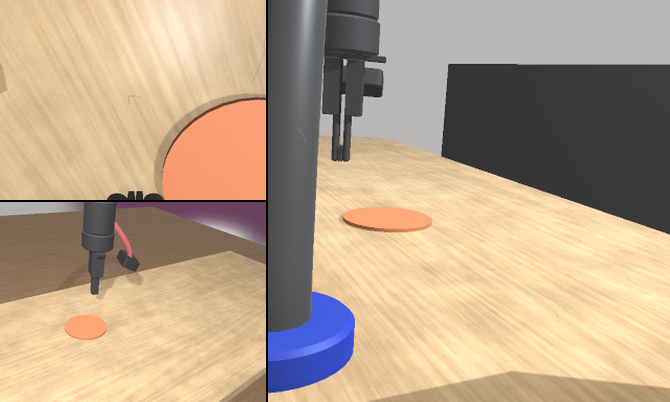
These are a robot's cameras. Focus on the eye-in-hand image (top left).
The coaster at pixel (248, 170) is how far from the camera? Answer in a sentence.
The camera sees the coaster at pixel (248, 170) at a depth of 0.151 metres.
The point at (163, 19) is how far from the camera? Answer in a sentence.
The camera sees the point at (163, 19) at a depth of 0.133 metres.
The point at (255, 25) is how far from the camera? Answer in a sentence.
The camera sees the point at (255, 25) at a depth of 0.129 metres.
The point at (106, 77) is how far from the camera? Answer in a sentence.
The camera sees the point at (106, 77) at a depth of 0.146 metres.
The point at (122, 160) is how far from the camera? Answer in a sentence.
The camera sees the point at (122, 160) at a depth of 0.162 metres.
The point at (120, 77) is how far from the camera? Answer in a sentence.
The camera sees the point at (120, 77) at a depth of 0.145 metres.
